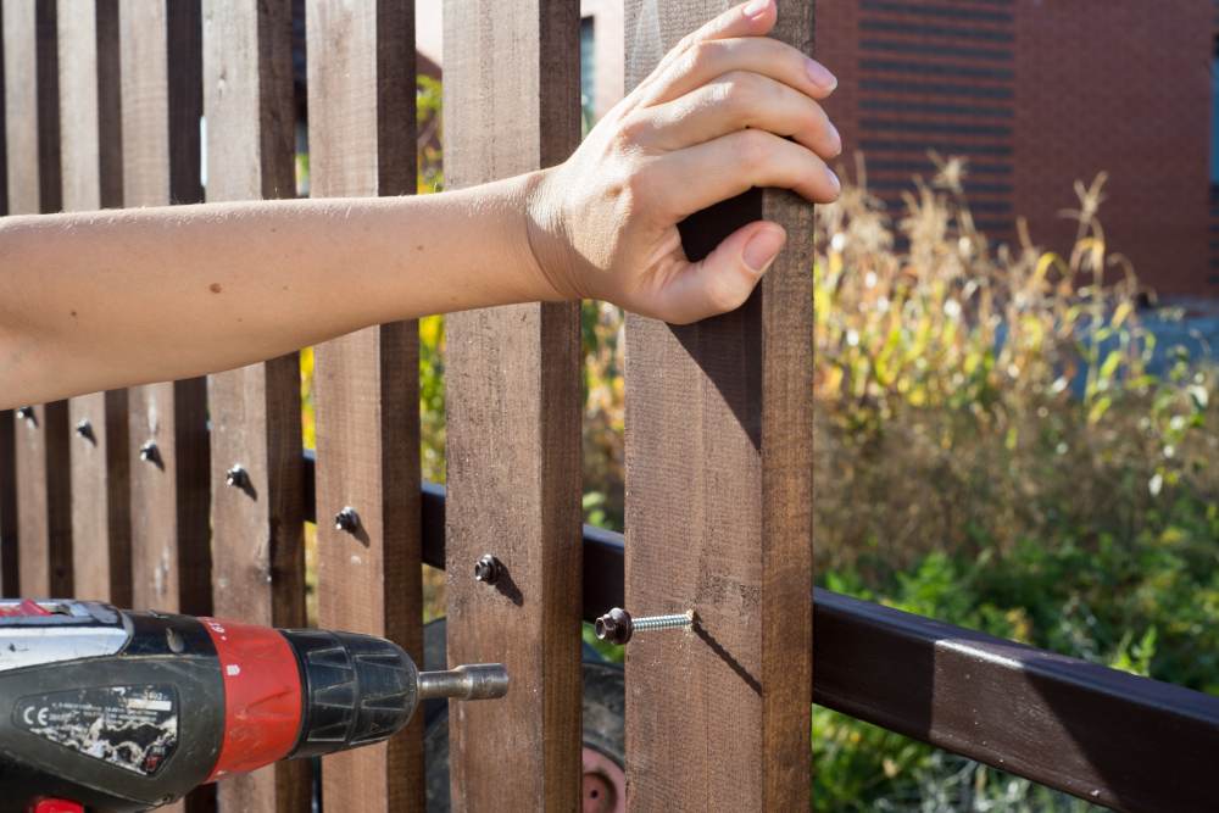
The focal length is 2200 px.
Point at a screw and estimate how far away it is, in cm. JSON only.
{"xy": [629, 627], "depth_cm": 96.5}
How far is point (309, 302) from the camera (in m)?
0.972
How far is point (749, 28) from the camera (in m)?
0.872
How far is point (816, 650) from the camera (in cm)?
97.0
